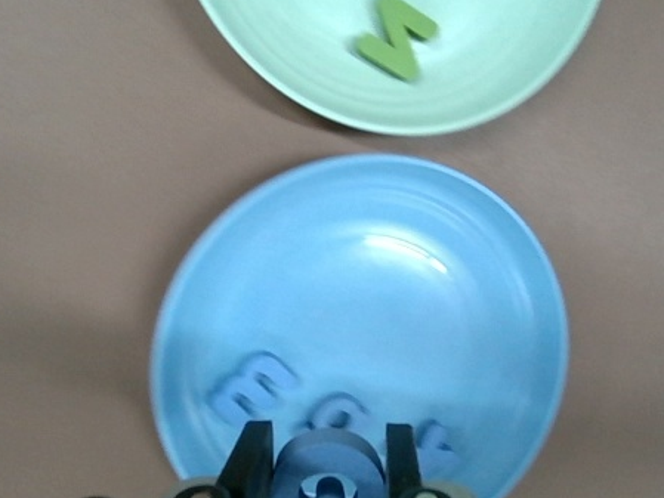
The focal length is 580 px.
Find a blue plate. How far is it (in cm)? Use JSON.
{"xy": [367, 293], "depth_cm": 28.2}
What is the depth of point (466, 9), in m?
0.272
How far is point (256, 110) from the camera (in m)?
0.261
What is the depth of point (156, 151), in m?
0.254
